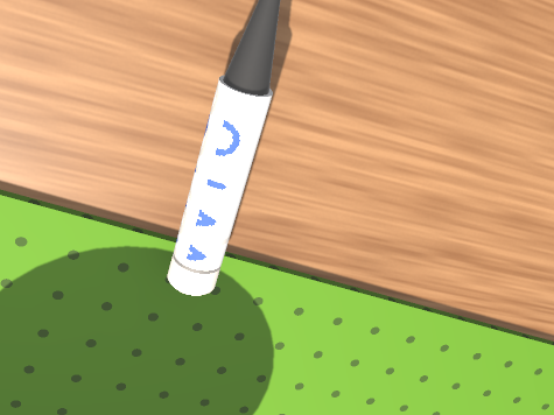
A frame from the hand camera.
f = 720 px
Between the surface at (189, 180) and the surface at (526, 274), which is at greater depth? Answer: The surface at (526, 274) is the more distant one.
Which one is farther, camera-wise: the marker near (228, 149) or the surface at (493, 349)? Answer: The surface at (493, 349), it's more distant.
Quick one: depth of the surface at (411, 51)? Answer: About 0.183 meters from the camera.
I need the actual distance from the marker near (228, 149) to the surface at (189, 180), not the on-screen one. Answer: It's about 0.023 meters.
